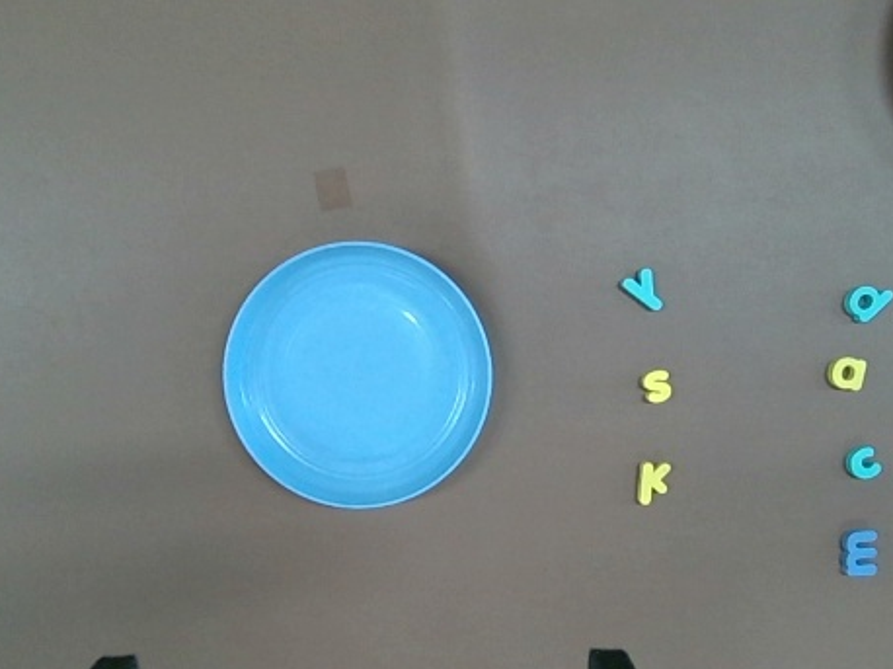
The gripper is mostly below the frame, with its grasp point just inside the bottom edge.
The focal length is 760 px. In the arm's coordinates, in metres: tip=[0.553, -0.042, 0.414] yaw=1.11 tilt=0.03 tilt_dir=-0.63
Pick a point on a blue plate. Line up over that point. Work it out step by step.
Blue plate: at (357, 375)
Where the gripper would land: (405, 401)
Offset right in the image ≈ -0.036 m
Offset up in the image ≈ 0.020 m
Image right, in the arm's axes = (cos(yaw), sin(yaw)) = (cos(1.11), sin(1.11)) = (0.445, 0.896)
Image up, in the arm's axes = (-sin(yaw), cos(yaw)) = (-0.896, 0.445)
Move = offset right × image right + offset up × image up = -0.036 × (0.445, 0.896) + 0.020 × (-0.896, 0.445) = (-0.034, -0.023) m
Goal = tip + move = (0.553, -0.042) + (-0.034, -0.023) = (0.519, -0.065) m
Length of the move = √((-0.034)² + (-0.023)²) = 0.041 m
Lined up before the move (within 0.02 m)? 0.041 ≥ 0.02, so no
